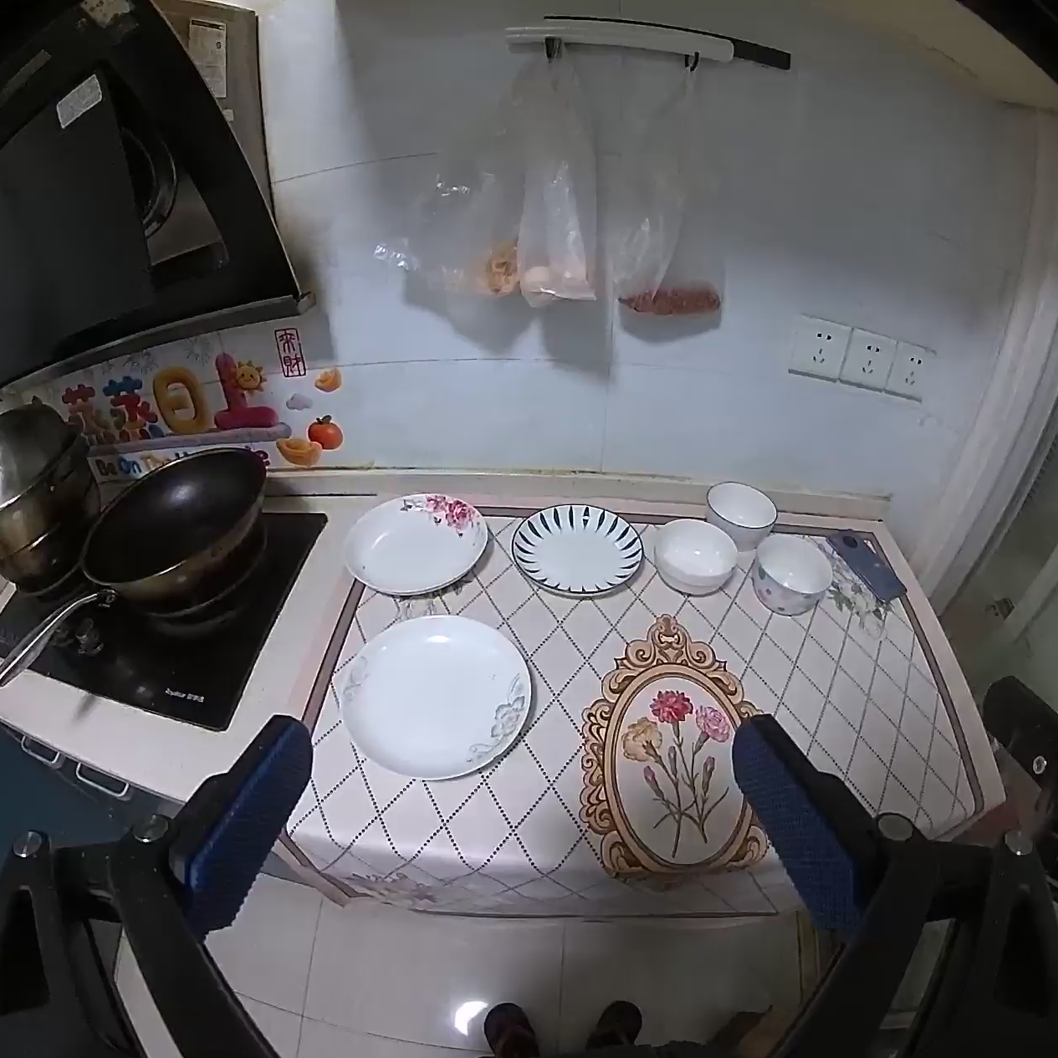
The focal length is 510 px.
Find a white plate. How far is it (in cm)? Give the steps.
Position in the image: (435, 696)
Opposite edges: (342, 711), (531, 683)
Size in the image = √((531 − 342)² + (711 − 683)²) = 191 px
Real size ≈ 20.6 cm
Depth = focal length × real size / size in the image = 510 × 20.6 / 191 = 55.0 cm
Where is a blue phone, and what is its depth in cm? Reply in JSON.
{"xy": [862, 560], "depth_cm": 68.2}
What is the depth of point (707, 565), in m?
0.658
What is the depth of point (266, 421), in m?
0.740
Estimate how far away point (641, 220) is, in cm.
47.1
